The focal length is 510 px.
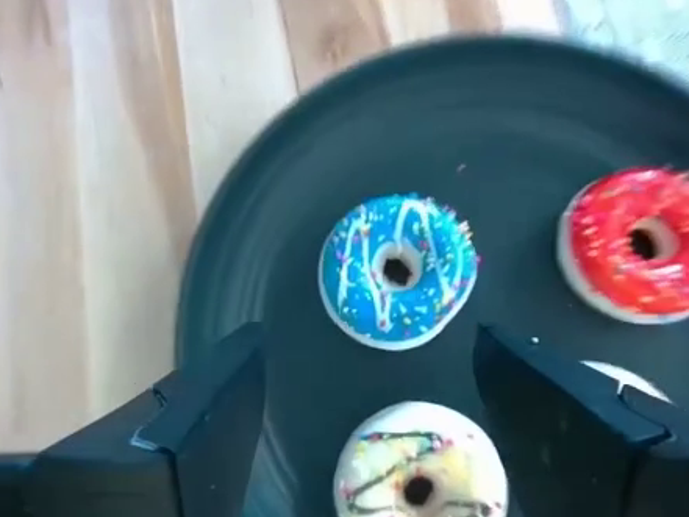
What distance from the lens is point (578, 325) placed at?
0.554 feet

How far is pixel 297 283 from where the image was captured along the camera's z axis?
0.17 meters

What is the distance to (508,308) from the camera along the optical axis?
0.17m

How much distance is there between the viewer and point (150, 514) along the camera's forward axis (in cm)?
5.0

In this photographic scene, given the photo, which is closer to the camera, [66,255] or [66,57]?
[66,255]

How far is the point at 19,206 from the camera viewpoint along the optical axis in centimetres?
19.8

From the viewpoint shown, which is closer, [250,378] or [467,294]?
[250,378]

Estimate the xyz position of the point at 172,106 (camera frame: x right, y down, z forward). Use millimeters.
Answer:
(-70, -61, 205)

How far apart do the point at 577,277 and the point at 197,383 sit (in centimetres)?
12.6

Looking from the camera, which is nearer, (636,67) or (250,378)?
(250,378)

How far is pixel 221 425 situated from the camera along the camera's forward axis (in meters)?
0.07

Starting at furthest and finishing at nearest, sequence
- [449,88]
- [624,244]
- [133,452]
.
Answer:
[449,88] → [624,244] → [133,452]

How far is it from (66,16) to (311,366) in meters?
0.19

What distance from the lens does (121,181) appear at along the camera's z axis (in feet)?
0.65

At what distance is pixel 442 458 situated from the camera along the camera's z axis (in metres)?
0.14

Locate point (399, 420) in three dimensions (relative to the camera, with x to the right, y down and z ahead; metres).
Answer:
(0.016, 0.047, 0.148)

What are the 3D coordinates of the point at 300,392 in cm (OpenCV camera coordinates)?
(-1.4, 4.4, 16.7)

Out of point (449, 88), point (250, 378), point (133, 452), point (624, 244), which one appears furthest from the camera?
point (449, 88)

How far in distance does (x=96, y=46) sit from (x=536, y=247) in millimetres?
197

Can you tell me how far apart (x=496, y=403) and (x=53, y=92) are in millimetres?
213

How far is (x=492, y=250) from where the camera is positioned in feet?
0.58

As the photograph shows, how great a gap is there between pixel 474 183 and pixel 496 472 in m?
0.10
